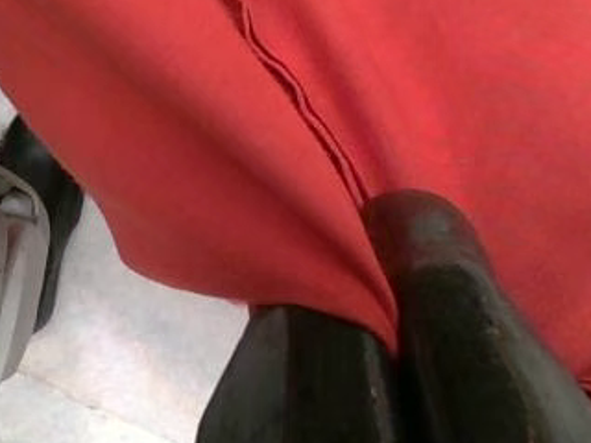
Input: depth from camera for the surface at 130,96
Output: 8.4 cm.
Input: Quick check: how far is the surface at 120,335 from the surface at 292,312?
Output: 59.2 cm.
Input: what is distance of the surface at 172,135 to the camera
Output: 8.2 cm.
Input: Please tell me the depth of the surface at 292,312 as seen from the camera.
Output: 6.8 cm.
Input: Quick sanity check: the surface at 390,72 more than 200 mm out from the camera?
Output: No.
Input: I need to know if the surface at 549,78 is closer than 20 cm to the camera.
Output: Yes.
